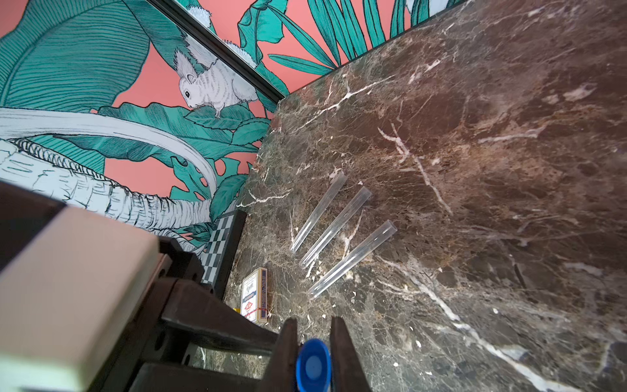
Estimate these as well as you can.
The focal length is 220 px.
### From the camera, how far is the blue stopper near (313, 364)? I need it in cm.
7.6 cm

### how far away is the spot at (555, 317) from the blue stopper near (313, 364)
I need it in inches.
7.0 in

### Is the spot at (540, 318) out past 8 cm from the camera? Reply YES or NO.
YES

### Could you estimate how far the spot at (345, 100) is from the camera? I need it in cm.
42.2 cm

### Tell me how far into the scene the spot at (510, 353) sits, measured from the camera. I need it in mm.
154 mm

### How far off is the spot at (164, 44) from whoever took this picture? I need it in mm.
561 mm

